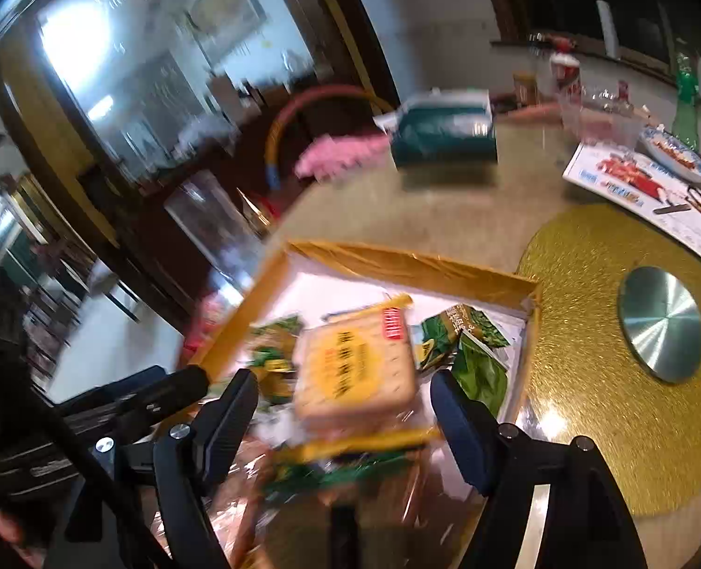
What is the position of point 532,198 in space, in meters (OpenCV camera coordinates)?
(0.233, -0.113, 0.304)

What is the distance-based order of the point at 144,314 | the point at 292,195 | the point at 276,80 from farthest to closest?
the point at 144,314
the point at 276,80
the point at 292,195

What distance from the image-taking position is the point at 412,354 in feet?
0.494

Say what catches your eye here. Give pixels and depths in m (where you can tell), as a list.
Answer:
- gold turntable mat [628,354]
- shallow gold-rimmed box [408,261]: 0.217 m
- metal disc [661,324]
- leaflet [647,191]
- yellow cracker pack [357,368]: 0.151 m

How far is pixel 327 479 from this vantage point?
0.124 metres

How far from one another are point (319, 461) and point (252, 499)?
48 mm

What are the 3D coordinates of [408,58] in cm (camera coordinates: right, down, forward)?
(35.4, -136.3, 131.3)

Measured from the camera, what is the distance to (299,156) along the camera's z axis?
1195 mm

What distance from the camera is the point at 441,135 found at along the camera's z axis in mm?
320

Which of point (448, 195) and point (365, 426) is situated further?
point (448, 195)

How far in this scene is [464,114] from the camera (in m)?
0.300

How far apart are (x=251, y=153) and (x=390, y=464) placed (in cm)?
120.8

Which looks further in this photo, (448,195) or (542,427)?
(448,195)

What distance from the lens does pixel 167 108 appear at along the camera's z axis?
2.820ft

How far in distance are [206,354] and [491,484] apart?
0.231 metres

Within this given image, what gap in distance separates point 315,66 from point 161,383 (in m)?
1.548

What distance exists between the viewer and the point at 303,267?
28.7cm

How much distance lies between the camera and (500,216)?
11.97 inches
